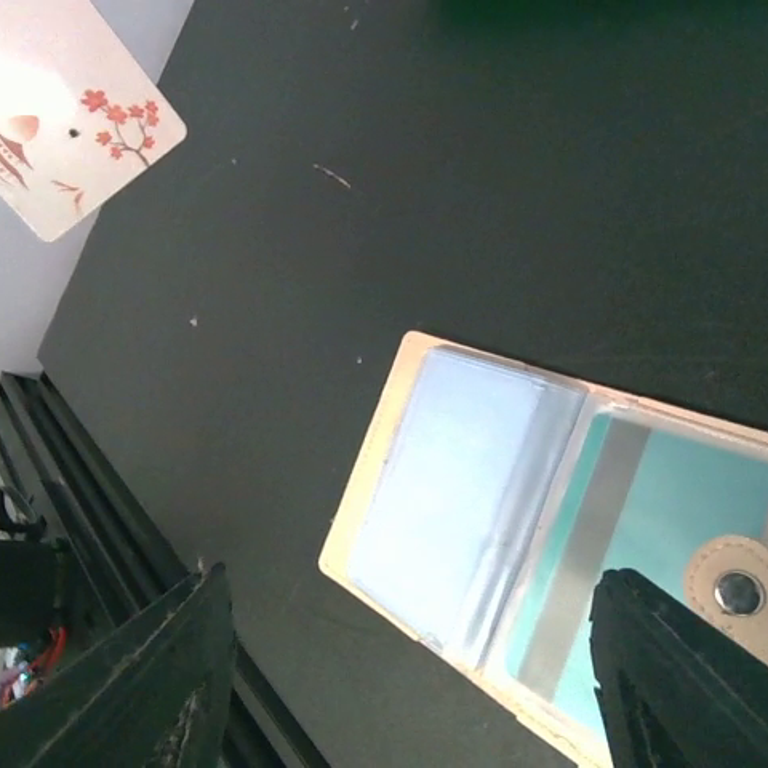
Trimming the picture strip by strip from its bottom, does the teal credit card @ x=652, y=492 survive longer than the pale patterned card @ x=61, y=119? no
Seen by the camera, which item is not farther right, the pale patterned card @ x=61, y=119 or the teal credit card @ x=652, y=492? the pale patterned card
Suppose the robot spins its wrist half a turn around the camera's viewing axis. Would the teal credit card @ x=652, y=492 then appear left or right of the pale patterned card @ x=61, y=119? left
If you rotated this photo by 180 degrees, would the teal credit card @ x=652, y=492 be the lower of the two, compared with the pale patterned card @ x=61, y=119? no
